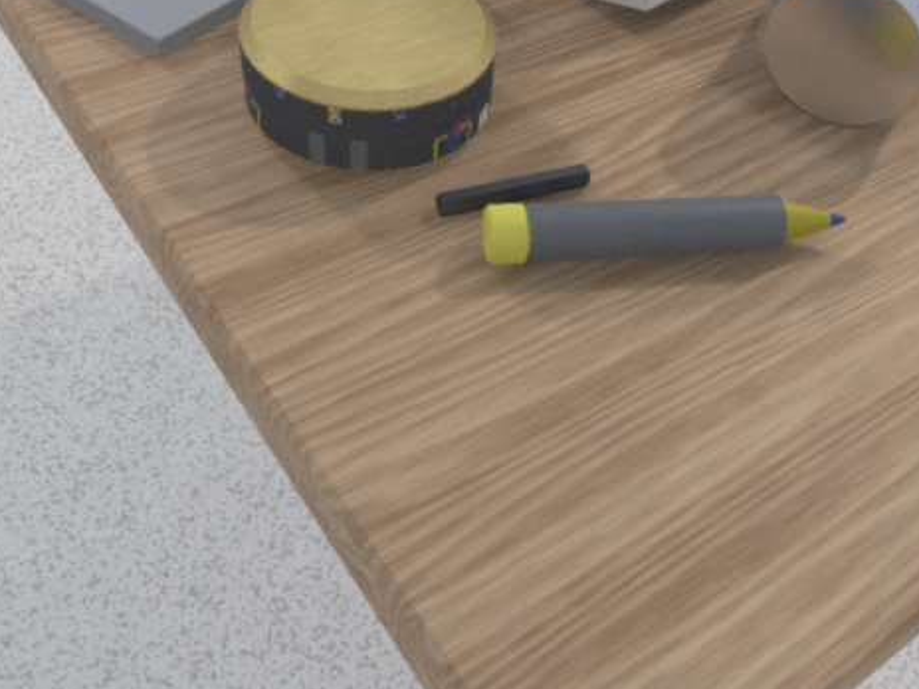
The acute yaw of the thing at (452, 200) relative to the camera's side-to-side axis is 21 deg.
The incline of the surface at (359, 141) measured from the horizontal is 90 deg.
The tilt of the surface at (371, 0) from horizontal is 0 deg.
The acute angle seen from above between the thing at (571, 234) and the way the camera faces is 79 deg.
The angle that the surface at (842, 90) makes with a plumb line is 0 deg.
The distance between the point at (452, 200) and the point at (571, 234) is 4.2 cm.
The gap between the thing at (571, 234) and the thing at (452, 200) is 1.0 cm.
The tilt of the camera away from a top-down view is 39 deg.
